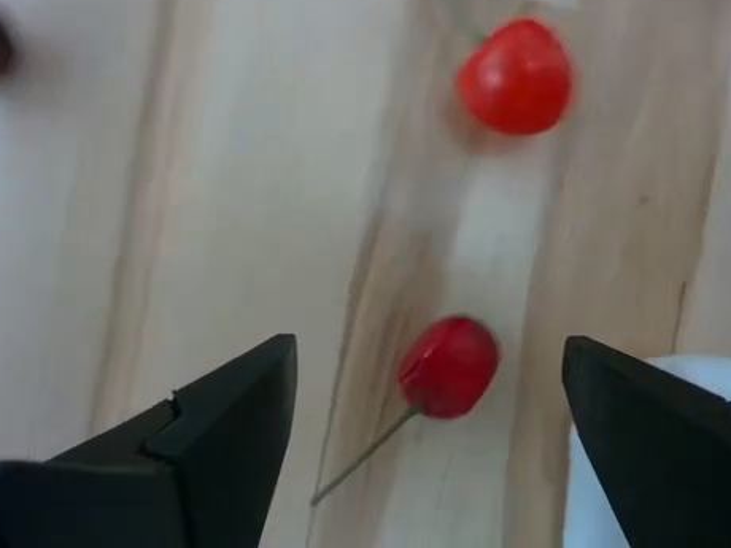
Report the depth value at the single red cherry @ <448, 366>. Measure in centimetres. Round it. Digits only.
12

